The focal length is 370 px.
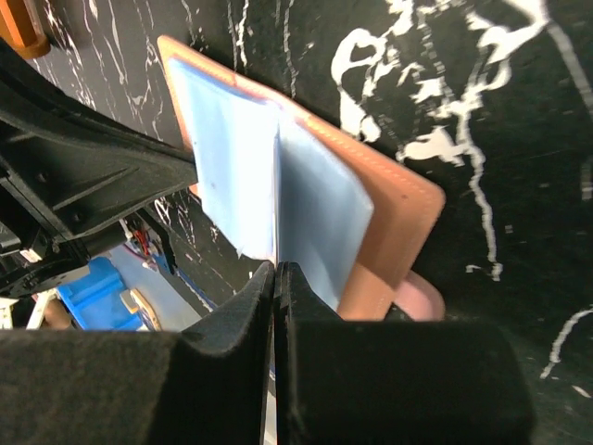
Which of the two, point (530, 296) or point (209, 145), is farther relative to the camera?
point (209, 145)

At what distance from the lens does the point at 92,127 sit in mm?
192

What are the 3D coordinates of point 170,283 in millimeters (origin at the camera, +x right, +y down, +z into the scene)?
(-159, 72, 458)

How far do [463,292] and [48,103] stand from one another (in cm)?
21.0

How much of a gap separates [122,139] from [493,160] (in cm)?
18.2

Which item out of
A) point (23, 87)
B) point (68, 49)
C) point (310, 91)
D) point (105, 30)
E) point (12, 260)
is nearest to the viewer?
point (310, 91)

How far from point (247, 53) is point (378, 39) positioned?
65mm

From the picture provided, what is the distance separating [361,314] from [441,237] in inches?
2.51

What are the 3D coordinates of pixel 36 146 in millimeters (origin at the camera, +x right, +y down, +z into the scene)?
(-130, -39, 180)

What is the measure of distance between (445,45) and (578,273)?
0.07 meters

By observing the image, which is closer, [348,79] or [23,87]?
[348,79]

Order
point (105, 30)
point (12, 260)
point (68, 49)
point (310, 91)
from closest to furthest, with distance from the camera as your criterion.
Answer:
1. point (310, 91)
2. point (105, 30)
3. point (68, 49)
4. point (12, 260)

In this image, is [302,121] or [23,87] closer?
[302,121]

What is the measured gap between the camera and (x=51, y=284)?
14.73 inches

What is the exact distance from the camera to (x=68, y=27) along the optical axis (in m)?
0.29

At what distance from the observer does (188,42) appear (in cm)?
17.9

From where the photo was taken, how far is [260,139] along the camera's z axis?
160mm

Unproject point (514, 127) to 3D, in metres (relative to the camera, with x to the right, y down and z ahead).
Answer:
(0.055, -0.025, 0.092)

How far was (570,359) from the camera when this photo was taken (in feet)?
0.36

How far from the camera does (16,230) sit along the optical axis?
7.21 inches

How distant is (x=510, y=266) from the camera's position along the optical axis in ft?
0.36

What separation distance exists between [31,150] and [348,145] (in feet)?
0.52

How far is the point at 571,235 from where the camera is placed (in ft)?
0.31
